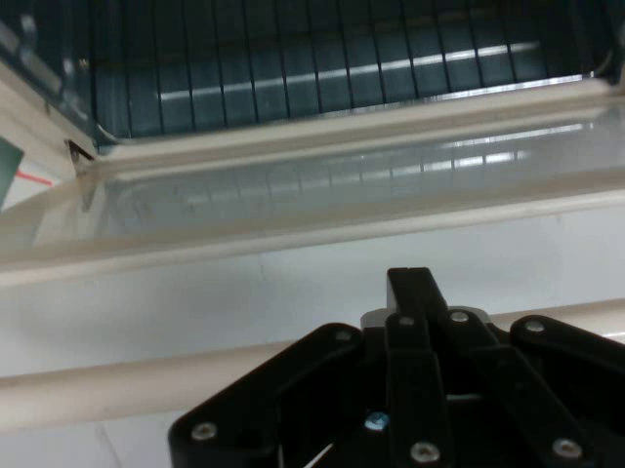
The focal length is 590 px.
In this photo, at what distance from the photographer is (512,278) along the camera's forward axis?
434 mm

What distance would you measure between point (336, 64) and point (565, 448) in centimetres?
39.7

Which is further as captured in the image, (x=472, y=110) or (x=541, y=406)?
(x=472, y=110)

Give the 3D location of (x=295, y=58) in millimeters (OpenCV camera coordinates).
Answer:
(-14, -136, 460)

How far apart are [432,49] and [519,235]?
15.7cm

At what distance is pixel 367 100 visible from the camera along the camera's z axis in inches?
17.65

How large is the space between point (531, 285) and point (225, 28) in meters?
0.30

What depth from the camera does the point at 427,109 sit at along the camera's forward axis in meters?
0.44

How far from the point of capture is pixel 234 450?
102 millimetres

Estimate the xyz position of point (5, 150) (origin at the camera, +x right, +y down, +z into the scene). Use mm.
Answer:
(-264, -71, 512)

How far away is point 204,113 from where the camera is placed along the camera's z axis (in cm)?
45.6

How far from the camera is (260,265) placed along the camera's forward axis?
0.46 m

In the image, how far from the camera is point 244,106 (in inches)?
17.87

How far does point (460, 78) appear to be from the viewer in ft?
1.47

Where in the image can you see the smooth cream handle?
[128, 391]

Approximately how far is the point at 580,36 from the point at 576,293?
0.19 metres
